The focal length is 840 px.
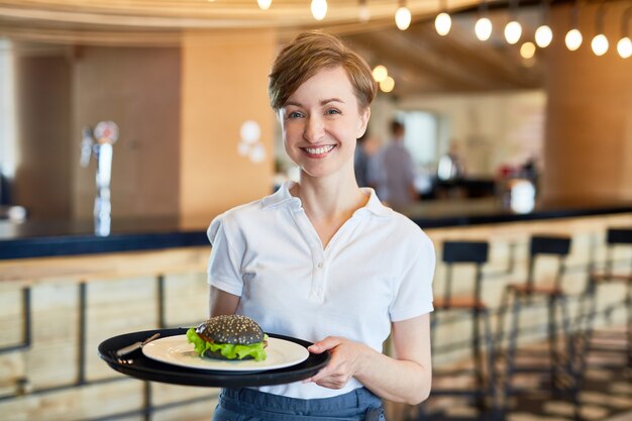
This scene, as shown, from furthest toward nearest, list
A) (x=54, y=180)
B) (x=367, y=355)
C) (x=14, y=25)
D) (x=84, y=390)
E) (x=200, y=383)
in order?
(x=54, y=180) → (x=14, y=25) → (x=84, y=390) → (x=367, y=355) → (x=200, y=383)

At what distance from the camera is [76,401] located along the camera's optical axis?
390cm

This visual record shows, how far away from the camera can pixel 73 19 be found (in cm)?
584

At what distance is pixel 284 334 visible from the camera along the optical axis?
1.54 meters

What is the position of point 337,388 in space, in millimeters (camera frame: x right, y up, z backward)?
(36, -297, -1411)

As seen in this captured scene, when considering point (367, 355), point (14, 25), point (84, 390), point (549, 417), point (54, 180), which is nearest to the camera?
point (367, 355)

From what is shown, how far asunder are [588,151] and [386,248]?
7765 mm

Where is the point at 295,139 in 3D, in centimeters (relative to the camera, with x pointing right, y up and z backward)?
(-4, 13, -151)

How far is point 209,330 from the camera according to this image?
1400 millimetres

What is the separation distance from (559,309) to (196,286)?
3.94m

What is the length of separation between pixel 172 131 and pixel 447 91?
47.2 ft

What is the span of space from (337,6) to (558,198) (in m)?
3.27

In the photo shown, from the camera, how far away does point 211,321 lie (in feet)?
4.69

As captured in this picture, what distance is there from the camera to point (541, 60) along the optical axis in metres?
17.5

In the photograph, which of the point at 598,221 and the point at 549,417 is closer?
the point at 549,417

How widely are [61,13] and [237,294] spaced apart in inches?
178

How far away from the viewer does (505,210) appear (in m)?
6.62

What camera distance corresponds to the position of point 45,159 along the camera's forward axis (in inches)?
369

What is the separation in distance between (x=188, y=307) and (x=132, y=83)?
302cm

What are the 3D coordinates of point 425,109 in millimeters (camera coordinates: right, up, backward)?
(3003, 2767, -23141)

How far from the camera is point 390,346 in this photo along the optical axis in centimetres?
509

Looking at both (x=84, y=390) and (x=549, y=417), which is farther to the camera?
(x=549, y=417)

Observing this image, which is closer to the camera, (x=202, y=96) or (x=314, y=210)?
(x=314, y=210)
